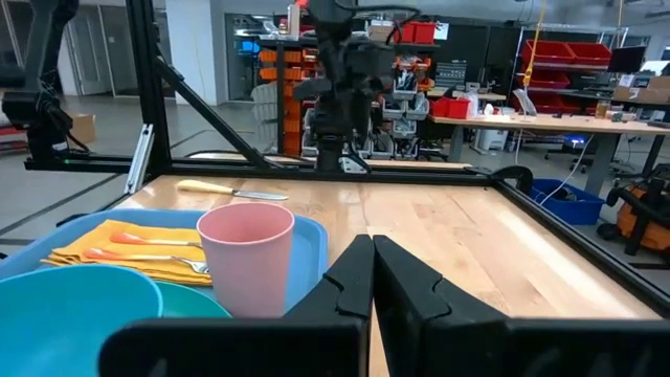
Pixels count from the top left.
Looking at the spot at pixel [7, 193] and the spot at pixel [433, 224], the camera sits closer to the spot at pixel [433, 224].
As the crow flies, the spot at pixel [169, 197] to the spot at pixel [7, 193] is 9.0 ft.
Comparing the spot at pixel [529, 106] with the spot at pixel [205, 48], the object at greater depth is the spot at pixel [205, 48].
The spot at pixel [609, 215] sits 7.7 ft from the camera.
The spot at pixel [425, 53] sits 6.5 ft from the camera.
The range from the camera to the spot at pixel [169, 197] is 1.9 ft.
